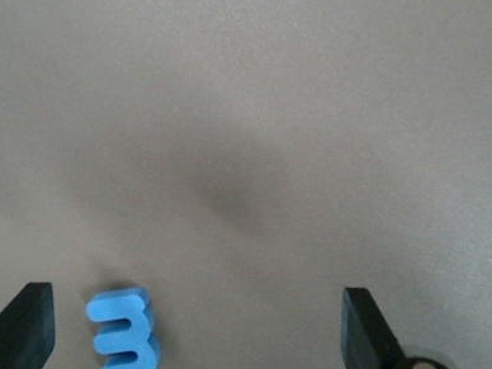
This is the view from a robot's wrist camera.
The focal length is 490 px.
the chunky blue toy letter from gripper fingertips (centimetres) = 5.2
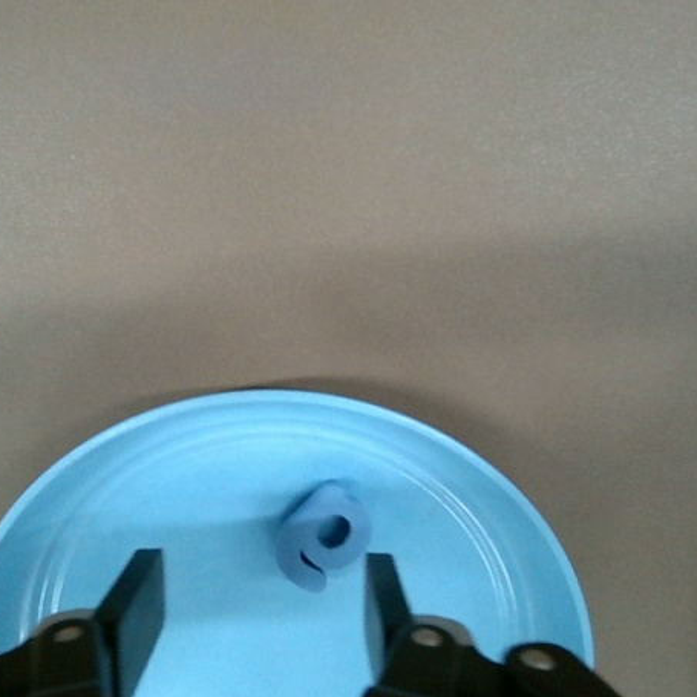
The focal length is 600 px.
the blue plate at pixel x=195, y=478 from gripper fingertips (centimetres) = 4.4
